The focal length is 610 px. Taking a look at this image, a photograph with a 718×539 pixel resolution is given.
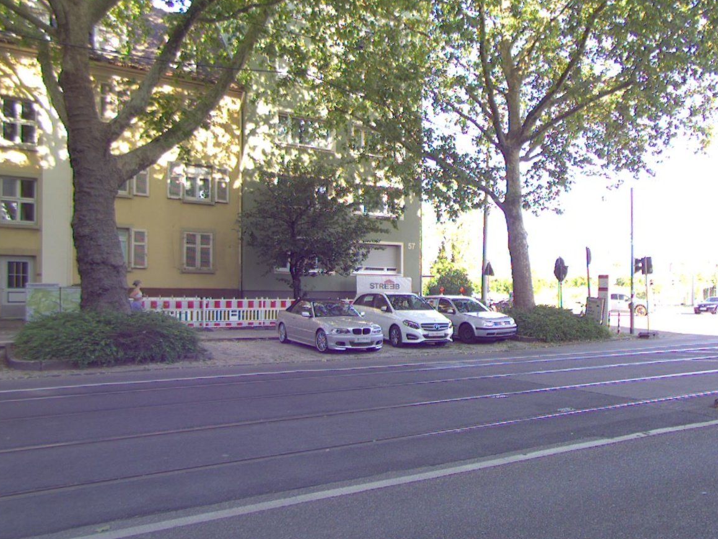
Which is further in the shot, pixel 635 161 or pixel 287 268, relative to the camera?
pixel 287 268

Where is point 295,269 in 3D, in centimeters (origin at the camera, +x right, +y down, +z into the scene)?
(-268, 2, 2634)

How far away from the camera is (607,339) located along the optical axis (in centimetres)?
1860

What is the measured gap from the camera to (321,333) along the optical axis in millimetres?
15952

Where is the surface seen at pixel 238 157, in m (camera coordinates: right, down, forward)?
(-5.48, -4.91, 28.50)

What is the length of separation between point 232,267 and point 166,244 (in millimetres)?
3033

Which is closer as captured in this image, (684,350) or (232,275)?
(684,350)

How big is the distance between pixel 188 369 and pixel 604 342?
38.9 ft

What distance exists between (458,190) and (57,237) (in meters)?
15.8

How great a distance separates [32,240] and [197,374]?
17.5 meters

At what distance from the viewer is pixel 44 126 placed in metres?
24.5

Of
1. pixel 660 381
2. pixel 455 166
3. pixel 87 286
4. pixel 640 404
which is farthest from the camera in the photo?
pixel 455 166

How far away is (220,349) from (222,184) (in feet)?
46.7

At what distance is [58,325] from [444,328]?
990 cm

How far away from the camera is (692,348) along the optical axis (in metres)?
14.6

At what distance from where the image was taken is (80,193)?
1437cm

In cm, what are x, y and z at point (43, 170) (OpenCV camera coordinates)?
(-1216, -364, 2446)

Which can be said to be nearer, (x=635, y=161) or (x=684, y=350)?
(x=684, y=350)

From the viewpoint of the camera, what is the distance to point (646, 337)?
18.7m

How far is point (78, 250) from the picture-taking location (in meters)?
14.4

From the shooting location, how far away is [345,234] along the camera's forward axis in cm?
2614

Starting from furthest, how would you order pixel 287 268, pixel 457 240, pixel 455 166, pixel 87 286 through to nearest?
pixel 457 240, pixel 287 268, pixel 455 166, pixel 87 286

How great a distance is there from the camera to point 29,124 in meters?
24.5
